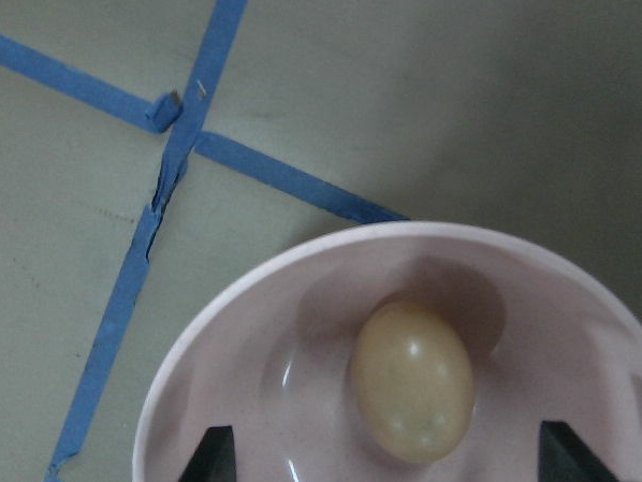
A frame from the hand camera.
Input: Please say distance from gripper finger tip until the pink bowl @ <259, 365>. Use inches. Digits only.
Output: 2.0
